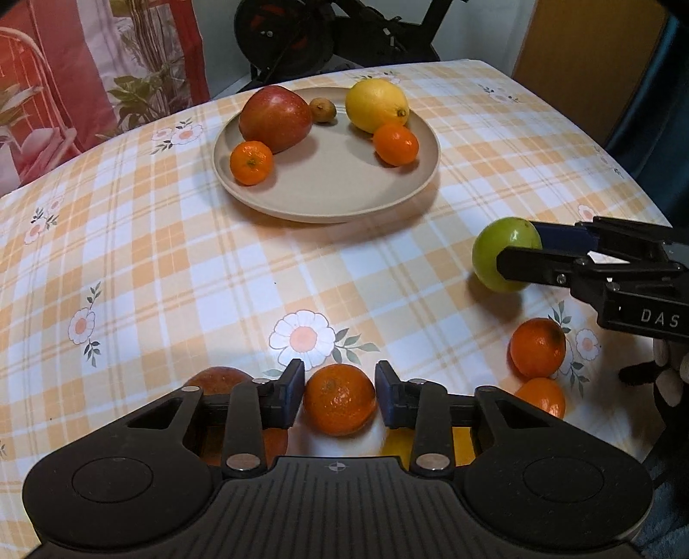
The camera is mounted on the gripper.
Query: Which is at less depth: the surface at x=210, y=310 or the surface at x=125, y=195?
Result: the surface at x=210, y=310
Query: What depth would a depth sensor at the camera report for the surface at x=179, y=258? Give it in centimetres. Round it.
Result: ~22 centimeters
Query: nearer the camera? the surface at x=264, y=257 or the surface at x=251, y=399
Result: the surface at x=251, y=399
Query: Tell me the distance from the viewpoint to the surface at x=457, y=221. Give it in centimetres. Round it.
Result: ~24 centimeters
